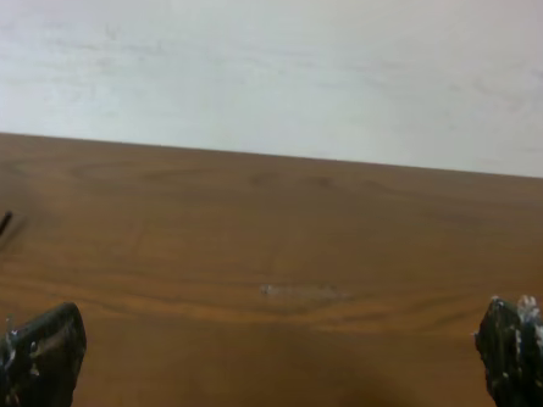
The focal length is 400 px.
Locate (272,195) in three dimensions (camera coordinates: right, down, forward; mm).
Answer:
(2, -10, 523)

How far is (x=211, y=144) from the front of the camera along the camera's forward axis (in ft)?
1.949

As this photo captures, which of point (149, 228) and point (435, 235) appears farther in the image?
point (435, 235)

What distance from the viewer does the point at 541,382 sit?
0.075 metres

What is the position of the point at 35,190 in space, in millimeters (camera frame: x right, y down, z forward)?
(-291, -16, 488)

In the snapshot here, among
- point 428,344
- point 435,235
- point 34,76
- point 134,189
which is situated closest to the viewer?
point 428,344

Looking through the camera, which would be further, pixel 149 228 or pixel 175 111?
pixel 175 111

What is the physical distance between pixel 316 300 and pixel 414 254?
0.142 metres

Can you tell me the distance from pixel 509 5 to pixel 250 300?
0.486 meters

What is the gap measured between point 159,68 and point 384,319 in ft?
1.411

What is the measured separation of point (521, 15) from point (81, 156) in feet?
2.067

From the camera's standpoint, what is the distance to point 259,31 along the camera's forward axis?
51.3 cm

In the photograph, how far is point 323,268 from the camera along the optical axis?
15.80 inches

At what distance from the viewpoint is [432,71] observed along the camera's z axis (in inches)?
20.99

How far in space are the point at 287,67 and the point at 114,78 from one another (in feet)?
0.794

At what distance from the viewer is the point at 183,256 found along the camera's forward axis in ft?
1.311

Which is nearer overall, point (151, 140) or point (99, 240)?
point (99, 240)

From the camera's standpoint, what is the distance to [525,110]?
561 mm

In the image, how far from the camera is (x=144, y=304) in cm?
34.0

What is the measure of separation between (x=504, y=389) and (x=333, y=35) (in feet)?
1.645

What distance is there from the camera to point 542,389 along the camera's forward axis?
75 millimetres

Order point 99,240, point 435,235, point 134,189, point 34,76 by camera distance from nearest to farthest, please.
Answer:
point 99,240
point 435,235
point 134,189
point 34,76

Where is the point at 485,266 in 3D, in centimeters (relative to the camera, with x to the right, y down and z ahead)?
(23.1, 6.8, 42.5)
